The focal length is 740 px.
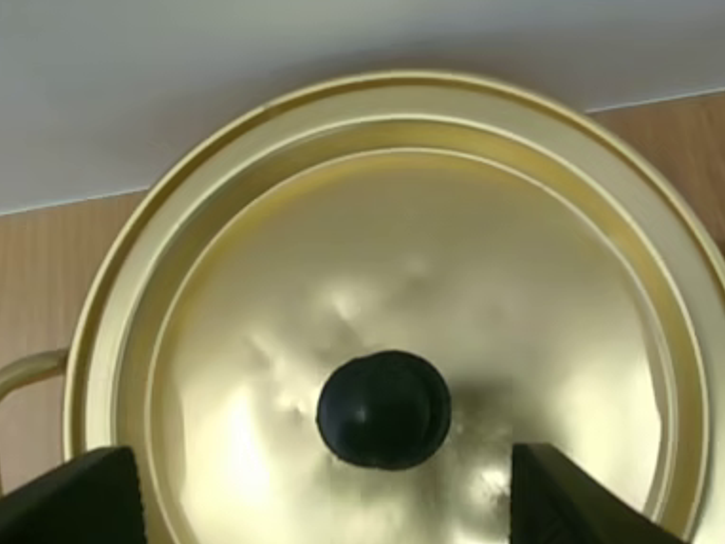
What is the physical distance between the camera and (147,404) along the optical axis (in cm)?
20.2

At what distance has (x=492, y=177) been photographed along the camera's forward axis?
18.7 centimetres

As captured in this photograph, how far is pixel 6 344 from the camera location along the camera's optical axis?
0.299 m

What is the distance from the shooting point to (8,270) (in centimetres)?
30.4

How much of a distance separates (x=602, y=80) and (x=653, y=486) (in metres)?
0.123

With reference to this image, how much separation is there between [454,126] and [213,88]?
0.071 metres

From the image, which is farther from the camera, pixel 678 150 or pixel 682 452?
pixel 678 150

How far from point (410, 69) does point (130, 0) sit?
7.4cm

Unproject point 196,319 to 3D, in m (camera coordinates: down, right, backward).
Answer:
(0.013, -0.045, -0.204)

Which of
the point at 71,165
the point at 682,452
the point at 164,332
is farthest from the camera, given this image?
the point at 71,165

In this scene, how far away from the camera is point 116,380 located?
200 millimetres

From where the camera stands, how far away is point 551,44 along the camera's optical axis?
19.7cm

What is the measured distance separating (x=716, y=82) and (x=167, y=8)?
0.563ft

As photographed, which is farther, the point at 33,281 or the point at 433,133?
the point at 33,281

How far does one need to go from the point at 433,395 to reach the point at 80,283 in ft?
0.578

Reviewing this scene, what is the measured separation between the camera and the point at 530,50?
200 millimetres

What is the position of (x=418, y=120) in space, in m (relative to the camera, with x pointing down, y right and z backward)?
(-0.038, 0.014, -0.185)

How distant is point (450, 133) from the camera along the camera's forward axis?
18.5 centimetres

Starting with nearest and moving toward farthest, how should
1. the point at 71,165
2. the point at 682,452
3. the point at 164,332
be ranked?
the point at 682,452 → the point at 164,332 → the point at 71,165

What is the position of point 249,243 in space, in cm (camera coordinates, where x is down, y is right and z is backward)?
(-0.8, -3.0, -20.2)

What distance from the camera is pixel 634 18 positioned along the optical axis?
0.611 ft

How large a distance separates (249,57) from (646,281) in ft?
0.374

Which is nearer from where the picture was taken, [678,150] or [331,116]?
[331,116]
